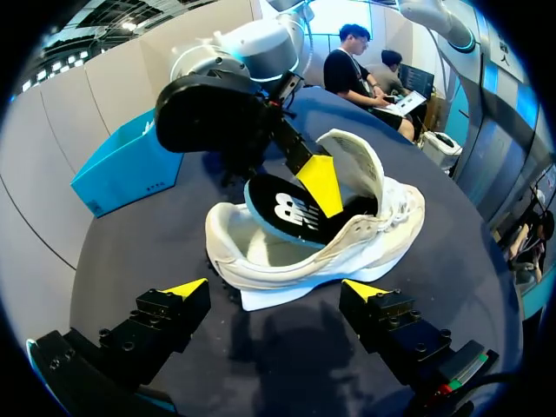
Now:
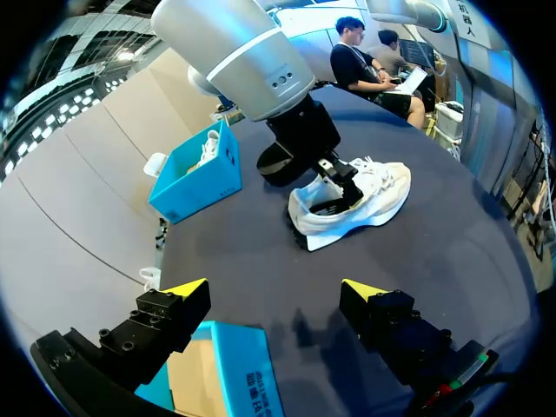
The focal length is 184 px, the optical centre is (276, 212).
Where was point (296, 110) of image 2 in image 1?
moved
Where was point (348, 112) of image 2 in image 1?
[335, 114]
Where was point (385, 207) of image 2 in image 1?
[387, 255]
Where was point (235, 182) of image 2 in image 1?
[169, 175]
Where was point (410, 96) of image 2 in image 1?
[401, 118]
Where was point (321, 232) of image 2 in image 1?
[266, 289]
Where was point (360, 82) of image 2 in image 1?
[350, 92]
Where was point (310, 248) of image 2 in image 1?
[246, 308]
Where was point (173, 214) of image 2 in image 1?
[95, 205]
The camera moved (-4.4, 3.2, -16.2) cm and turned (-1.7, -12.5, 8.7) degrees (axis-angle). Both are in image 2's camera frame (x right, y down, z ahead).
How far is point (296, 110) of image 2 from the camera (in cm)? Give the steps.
Match in image 1: it moved, so can't triangulate
Depth ≈ 17.7 cm
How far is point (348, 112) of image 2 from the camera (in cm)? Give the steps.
Match in image 1: (335, 114)
Lens distortion: too large to triangulate
Depth ≈ 63.8 cm
